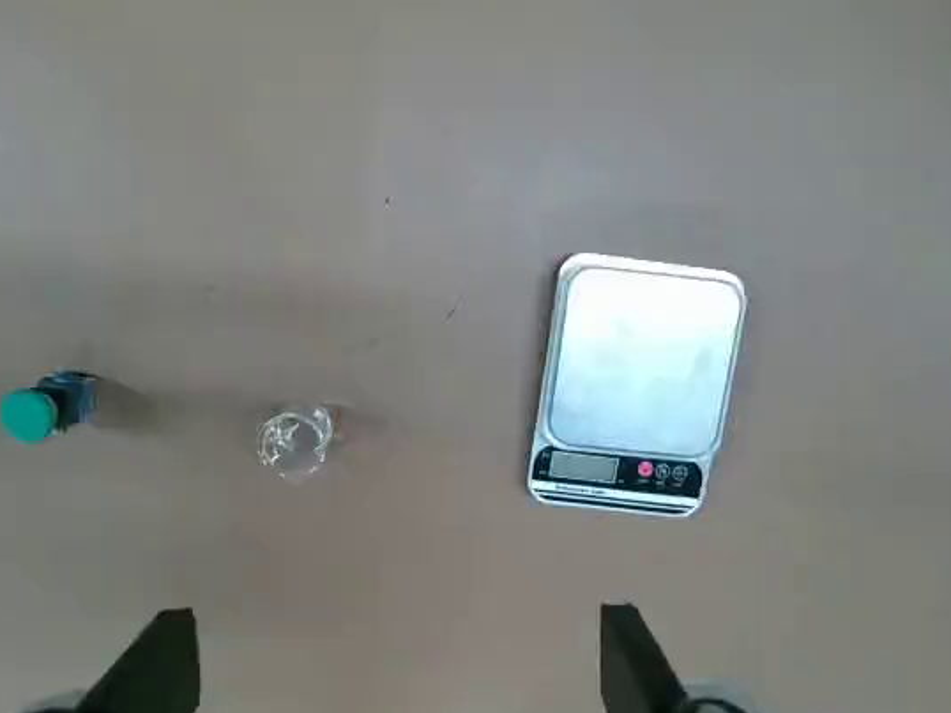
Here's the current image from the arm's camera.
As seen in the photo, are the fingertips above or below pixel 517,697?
The fingertips appear above pixel 517,697 in the photo.
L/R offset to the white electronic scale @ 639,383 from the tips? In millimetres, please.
Best guess: 159 millimetres to the right.
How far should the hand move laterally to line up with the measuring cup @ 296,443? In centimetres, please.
Estimate: 11 centimetres to the left.
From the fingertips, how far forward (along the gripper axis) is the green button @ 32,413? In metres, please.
0.32 metres or so.
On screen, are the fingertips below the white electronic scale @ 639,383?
Yes.
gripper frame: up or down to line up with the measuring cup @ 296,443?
Move the gripper down.
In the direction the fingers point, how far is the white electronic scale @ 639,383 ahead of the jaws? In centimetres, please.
38 centimetres ahead.
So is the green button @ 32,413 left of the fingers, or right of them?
Hmm, left.
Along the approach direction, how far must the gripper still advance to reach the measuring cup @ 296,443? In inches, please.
Approximately 16 inches.
